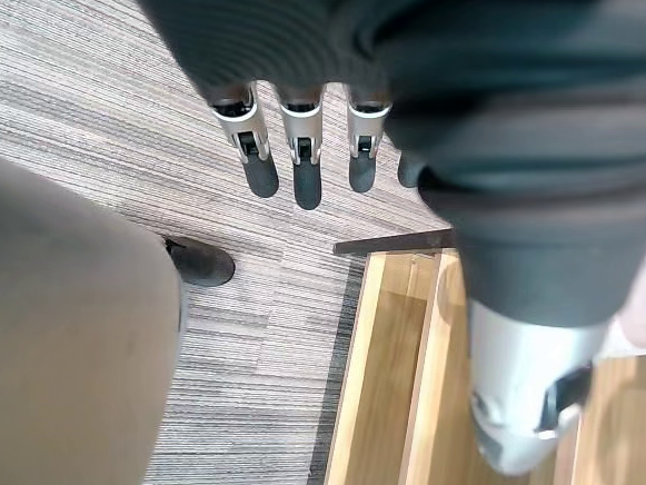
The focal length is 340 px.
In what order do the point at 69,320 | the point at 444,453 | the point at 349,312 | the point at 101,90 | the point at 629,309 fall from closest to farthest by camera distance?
1. the point at 69,320
2. the point at 629,309
3. the point at 444,453
4. the point at 101,90
5. the point at 349,312

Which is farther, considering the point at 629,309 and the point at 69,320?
the point at 629,309

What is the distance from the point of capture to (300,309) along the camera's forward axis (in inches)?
23.46

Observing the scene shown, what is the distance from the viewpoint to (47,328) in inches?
4.29

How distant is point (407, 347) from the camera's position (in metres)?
0.552

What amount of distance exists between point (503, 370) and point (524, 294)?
18 millimetres

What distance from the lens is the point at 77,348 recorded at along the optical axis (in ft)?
0.397

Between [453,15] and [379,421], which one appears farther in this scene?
[379,421]

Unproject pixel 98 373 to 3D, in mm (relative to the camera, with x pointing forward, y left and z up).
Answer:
(129, 85, -50)

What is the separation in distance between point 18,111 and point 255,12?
566 mm

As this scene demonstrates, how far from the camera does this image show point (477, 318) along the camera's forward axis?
0.210 ft

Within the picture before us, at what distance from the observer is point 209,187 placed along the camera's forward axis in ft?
1.779

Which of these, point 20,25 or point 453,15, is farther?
point 20,25

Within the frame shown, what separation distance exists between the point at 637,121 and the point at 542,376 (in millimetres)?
43

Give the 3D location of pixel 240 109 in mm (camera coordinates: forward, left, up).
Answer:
(117, 28, 46)

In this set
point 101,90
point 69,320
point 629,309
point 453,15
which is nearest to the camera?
point 453,15

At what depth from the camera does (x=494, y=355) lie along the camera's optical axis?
6.3cm

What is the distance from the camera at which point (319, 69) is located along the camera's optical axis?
75 mm

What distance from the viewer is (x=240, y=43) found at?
7.0 centimetres

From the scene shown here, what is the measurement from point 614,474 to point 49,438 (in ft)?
1.130

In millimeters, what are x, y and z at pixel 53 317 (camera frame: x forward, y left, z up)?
(113, 89, -25)

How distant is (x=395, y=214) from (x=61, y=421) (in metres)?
0.632

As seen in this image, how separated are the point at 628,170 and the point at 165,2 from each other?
8.0 cm
